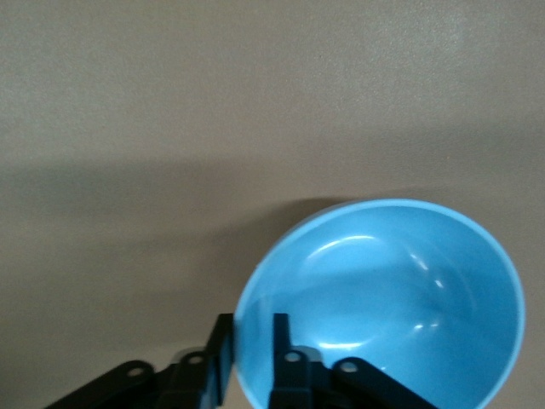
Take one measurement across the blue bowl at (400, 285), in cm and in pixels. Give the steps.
Actual span ≈ 13.2 cm
Opposite edges: (239, 304), (524, 304)
Span in pixels = 524 − 239 = 285 px
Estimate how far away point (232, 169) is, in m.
0.18
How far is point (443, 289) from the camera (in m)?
0.18
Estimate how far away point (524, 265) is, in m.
0.20
